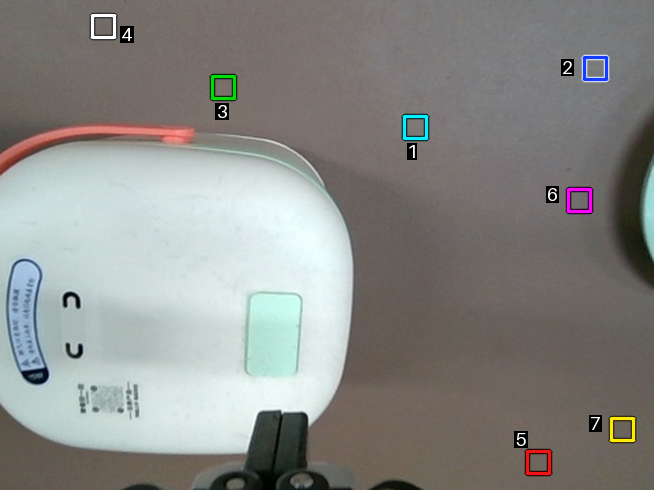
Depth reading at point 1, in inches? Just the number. 16.0
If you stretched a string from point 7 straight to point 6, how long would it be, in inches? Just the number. 9.3
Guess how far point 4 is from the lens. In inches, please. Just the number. 14.7
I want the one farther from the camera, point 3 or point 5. point 5
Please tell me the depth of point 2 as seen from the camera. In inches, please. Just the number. 15.8
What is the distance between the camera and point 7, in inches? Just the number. 19.5
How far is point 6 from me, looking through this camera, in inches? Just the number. 16.9
